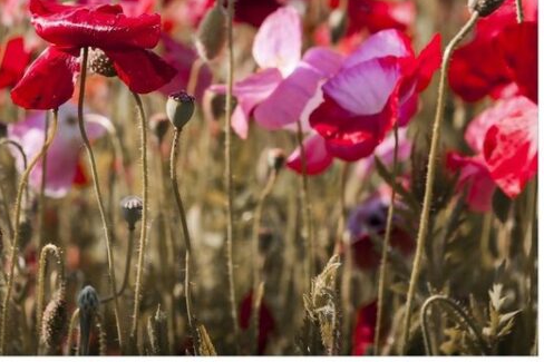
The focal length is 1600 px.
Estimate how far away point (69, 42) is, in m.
0.57
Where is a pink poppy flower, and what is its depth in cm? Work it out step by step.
Pixel: (281, 75)
Edge pixels: (244, 138), (301, 20)
Span in pixels = √((301 − 244)² + (138 − 20)²) = 131 px
Actual span ≈ 5.5 cm
Distance from the camera = focal length × actual span ÷ span in pixels = 1600 × 5.5 ÷ 131 = 67.2 cm
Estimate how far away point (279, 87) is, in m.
0.66
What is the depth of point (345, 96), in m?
0.63
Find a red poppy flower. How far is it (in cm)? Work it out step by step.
Pixel: (95, 36)
Edge pixels: (27, 69), (158, 39)
Span in pixels = √((158 − 27)² + (69 − 39)²) = 134 px
Actual span ≈ 4.9 cm
Distance from the camera = focal length × actual span ÷ span in pixels = 1600 × 4.9 ÷ 134 = 58.5 cm
